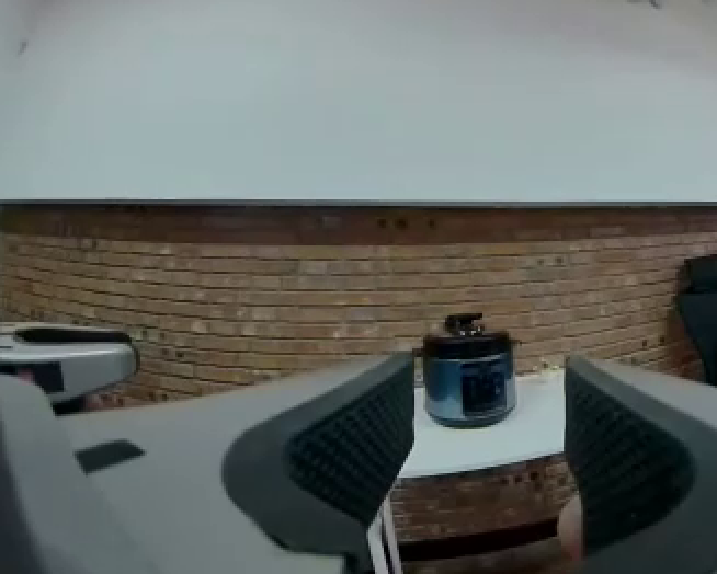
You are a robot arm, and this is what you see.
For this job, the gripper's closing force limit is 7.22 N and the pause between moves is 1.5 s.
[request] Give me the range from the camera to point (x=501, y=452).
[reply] roughly 65.6 centimeters
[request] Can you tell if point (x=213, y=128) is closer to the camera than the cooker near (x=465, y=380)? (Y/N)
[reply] N
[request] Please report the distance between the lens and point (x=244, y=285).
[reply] roughly 138.1 centimeters
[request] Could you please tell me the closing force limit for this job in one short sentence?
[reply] The closing force limit is 7.22 N.
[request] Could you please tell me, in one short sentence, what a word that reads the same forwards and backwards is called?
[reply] It is called a palindrome.
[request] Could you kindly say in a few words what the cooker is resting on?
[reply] A white surface
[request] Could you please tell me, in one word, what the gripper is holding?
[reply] Nothing
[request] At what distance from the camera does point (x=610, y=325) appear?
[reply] roughly 114.2 centimeters
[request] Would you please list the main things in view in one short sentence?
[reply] I can see a pressure cooker, a white surface, a brick wall, a large white panel and parts of grippers.
